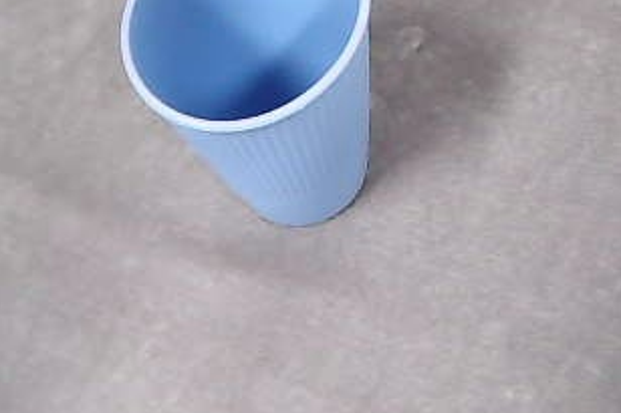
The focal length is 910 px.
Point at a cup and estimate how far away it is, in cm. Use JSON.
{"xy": [242, 27], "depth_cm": 35.2}
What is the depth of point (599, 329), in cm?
33.9
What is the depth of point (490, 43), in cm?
38.5
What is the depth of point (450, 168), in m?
0.373
